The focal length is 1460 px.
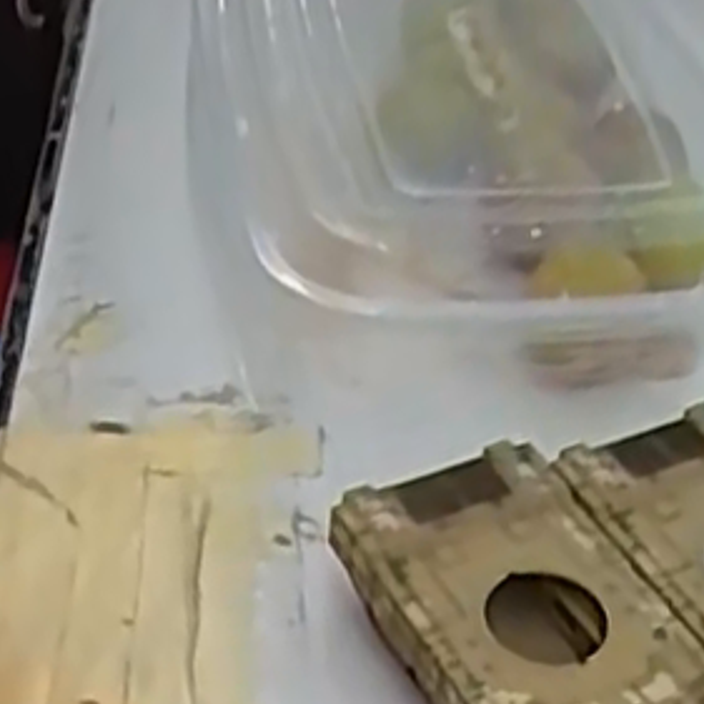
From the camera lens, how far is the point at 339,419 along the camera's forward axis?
0.360 meters

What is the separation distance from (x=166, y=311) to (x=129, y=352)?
1.8 centimetres

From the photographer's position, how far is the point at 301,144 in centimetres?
39.9

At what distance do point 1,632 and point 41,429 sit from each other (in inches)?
2.66

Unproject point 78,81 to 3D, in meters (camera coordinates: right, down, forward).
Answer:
(-0.087, -0.086, 0.481)

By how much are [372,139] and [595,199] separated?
63mm

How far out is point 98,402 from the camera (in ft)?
1.186

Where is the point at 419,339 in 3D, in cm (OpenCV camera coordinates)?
(1.7, -0.3, 36.8)

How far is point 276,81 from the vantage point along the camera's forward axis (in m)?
0.462

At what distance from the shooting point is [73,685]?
0.941 feet

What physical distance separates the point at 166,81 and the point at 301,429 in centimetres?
15.9

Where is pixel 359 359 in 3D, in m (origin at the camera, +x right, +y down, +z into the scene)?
(0.002, 0.002, 0.370)

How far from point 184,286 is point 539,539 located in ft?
0.452

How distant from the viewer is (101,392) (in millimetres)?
366

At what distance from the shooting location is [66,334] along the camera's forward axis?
14.99 inches

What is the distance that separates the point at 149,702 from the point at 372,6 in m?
0.267

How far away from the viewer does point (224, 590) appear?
0.315 meters

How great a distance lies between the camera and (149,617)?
306mm
